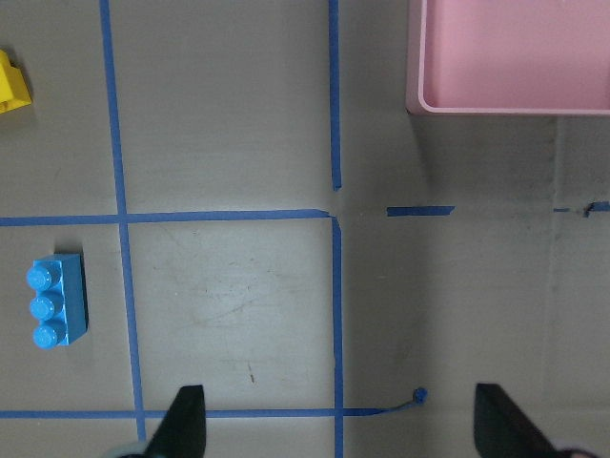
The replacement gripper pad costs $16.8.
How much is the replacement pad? $16.8
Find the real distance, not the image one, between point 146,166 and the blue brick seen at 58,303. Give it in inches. 7.0 in
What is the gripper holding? The gripper is not holding anything.
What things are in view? Blue brick, yellow brick, pink bin, blue tape lines, gripper fingers
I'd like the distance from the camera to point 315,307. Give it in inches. 20.0 in
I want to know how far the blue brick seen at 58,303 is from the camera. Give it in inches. 18.8 in
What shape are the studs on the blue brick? The studs are round.
